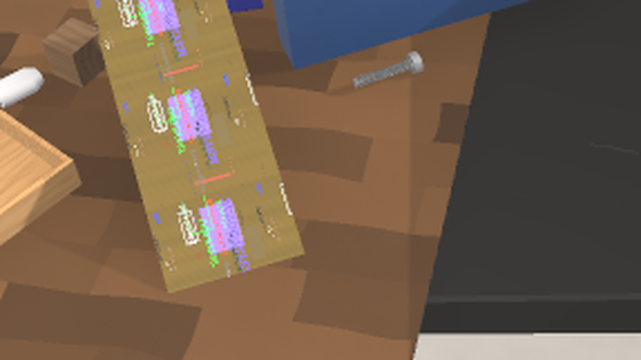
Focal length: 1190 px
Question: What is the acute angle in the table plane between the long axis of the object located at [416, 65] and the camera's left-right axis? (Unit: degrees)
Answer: 21 deg

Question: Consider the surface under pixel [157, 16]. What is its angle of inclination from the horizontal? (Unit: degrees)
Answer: 29 deg

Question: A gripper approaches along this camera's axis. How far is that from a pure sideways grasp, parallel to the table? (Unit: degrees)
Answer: 46 deg

